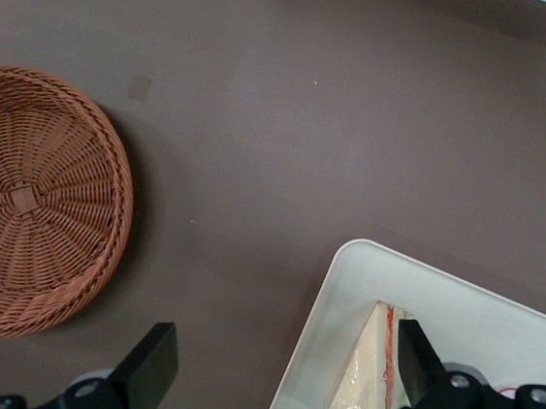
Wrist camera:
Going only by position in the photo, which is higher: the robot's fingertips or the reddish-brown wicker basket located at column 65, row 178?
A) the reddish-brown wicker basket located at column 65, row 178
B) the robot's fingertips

A

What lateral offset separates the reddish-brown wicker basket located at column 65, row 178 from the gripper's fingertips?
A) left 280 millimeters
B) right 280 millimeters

A

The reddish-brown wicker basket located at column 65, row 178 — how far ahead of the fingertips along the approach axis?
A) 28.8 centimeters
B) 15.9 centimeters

A

